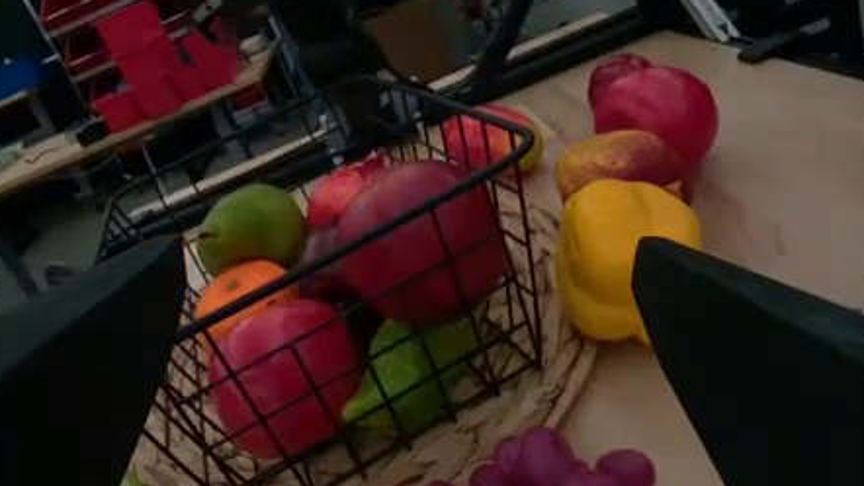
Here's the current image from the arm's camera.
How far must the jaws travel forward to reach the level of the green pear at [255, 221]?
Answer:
30.6 centimeters
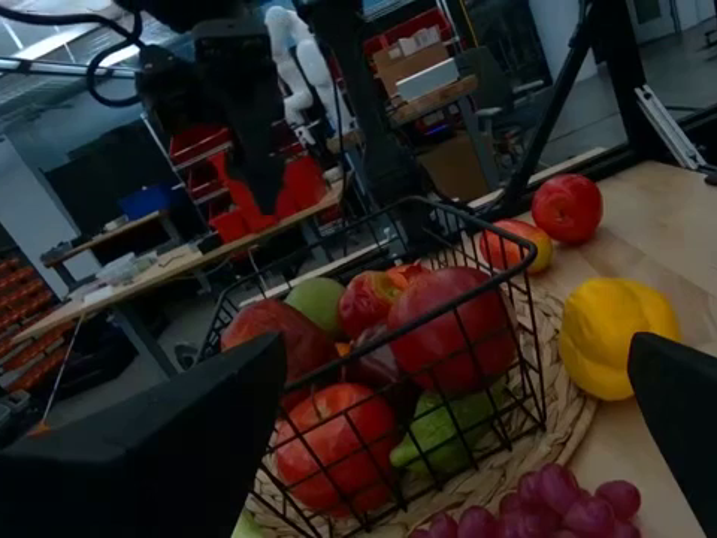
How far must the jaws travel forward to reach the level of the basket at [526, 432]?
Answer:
17.1 centimeters
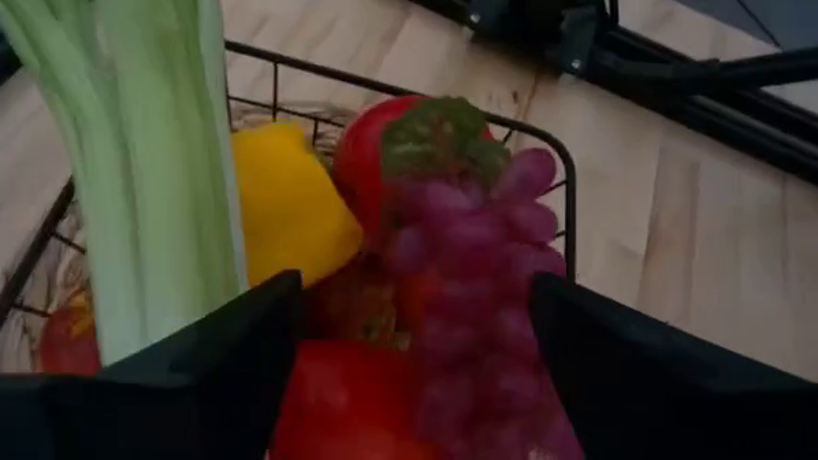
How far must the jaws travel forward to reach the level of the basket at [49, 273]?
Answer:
14.4 centimeters
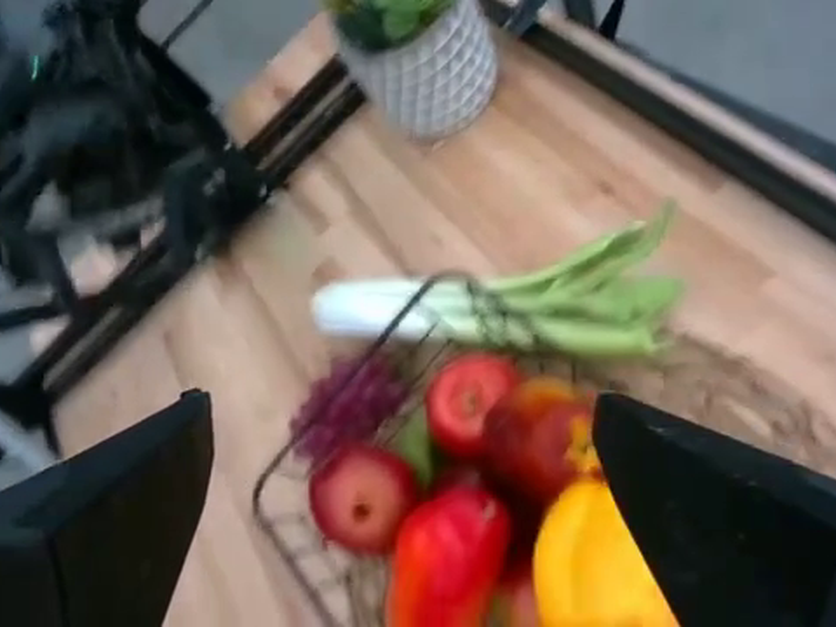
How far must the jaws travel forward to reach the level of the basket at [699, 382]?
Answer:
28.3 centimeters
